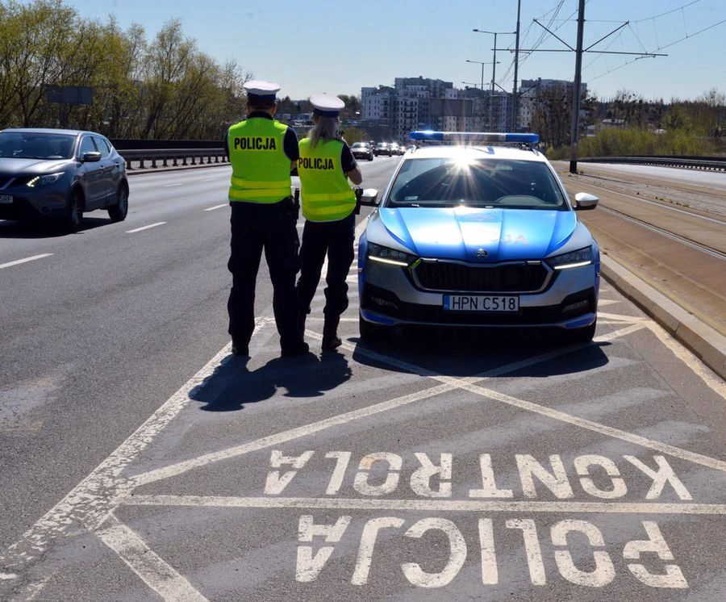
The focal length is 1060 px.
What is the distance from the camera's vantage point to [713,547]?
13.4 feet

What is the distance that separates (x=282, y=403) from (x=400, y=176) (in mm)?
3668

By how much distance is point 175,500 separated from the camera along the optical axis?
4.55 metres

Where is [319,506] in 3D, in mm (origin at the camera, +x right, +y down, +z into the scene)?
(-187, 873, 4512)

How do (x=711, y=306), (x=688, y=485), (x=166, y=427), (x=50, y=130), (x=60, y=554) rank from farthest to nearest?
(x=50, y=130) > (x=711, y=306) > (x=166, y=427) > (x=688, y=485) > (x=60, y=554)

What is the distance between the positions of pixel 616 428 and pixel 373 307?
2630 mm

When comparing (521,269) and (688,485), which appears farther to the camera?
(521,269)

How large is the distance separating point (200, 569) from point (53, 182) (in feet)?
46.9

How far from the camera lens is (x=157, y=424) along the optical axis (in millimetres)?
5785

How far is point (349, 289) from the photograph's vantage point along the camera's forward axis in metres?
11.7

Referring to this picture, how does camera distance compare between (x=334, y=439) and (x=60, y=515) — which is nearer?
(x=60, y=515)

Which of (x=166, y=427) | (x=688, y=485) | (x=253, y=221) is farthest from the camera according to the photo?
(x=253, y=221)

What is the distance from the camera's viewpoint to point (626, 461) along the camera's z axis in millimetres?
5215

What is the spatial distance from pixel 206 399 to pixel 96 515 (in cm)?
206

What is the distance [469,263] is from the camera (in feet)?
25.3

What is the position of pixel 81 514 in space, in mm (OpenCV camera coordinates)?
(-1154, 876, 4355)

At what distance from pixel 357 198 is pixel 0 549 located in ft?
15.8

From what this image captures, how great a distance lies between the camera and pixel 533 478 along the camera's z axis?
4.91 metres

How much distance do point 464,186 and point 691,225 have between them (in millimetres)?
10162

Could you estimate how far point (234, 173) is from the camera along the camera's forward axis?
7.71 meters

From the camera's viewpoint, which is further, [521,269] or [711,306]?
[711,306]

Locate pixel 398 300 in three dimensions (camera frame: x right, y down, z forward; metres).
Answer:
(0.26, 0.00, 7.84)

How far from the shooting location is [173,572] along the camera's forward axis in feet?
12.4
